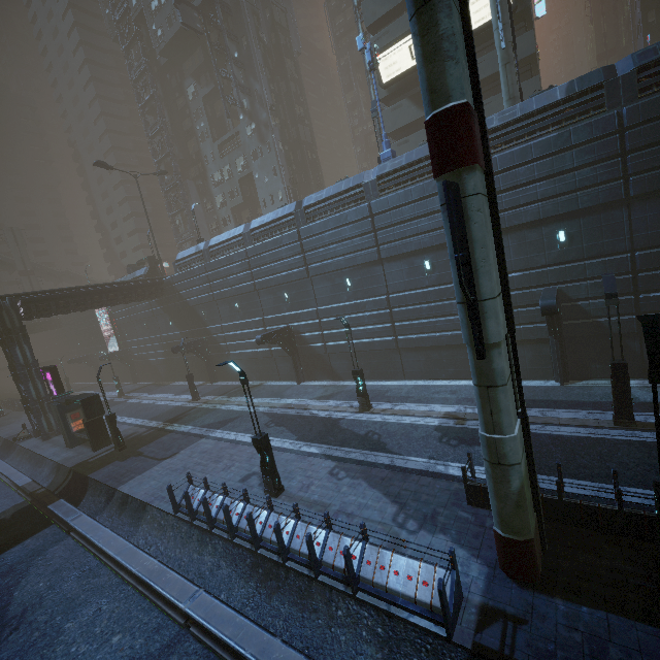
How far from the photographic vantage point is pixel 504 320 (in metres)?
7.10

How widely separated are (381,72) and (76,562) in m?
38.5

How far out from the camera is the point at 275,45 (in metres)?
44.0

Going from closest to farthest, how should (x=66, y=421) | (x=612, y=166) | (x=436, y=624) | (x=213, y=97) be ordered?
(x=436, y=624) → (x=612, y=166) → (x=66, y=421) → (x=213, y=97)

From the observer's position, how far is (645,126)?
1343 centimetres

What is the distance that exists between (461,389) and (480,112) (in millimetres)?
15293

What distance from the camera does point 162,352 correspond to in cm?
3997

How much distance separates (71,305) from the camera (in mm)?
29344

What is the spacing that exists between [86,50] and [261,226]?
64561mm

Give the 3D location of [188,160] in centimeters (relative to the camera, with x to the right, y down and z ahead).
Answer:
(-2143, -2564, 4988)

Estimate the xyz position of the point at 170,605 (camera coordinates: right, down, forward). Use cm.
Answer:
(-487, 842, 1008)

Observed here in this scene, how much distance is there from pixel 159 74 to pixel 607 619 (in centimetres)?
6604

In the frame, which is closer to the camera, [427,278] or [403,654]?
[403,654]

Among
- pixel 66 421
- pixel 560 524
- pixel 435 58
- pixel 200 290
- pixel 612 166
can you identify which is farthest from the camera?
pixel 200 290

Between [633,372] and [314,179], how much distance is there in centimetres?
4258

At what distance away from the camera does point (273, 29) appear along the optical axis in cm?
4362

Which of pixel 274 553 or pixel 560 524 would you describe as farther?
pixel 274 553

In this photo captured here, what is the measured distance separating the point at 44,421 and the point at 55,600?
21274mm

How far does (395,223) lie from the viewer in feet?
66.1

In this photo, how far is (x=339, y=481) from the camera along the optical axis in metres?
12.9

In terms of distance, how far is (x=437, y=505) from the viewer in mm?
10477

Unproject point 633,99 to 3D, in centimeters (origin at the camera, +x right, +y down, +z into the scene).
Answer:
(1261, -957, 1370)
